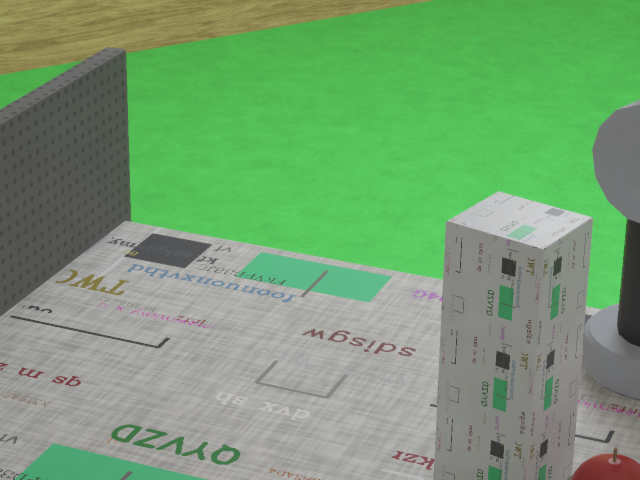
the box @ <511, 340> depth value: 1.24 m
pixel <98, 150>/pixel <241, 210> closer to camera: pixel <98, 150>
extra camera distance pixel <590, 298> compared to pixel <478, 416>: 1.97 m
d(pixel <241, 210>, the box @ <511, 340>): 2.37 m
pixel <499, 326> camera distance: 1.25 m
pixel <475, 408> depth value: 1.28 m
